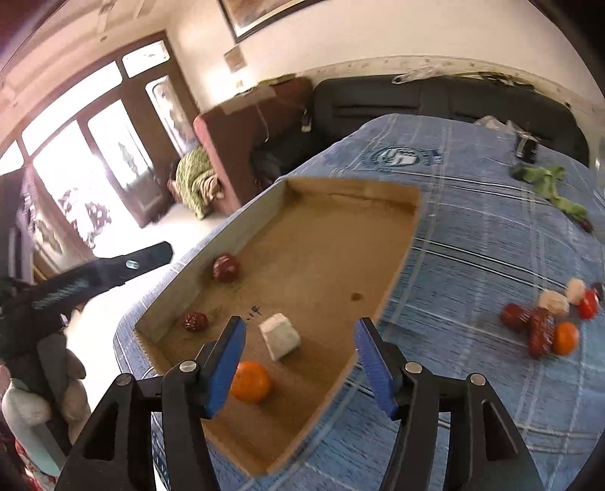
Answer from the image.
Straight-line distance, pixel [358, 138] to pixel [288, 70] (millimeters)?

1761

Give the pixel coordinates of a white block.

[279, 336]

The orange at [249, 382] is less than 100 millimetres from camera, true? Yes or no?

No.

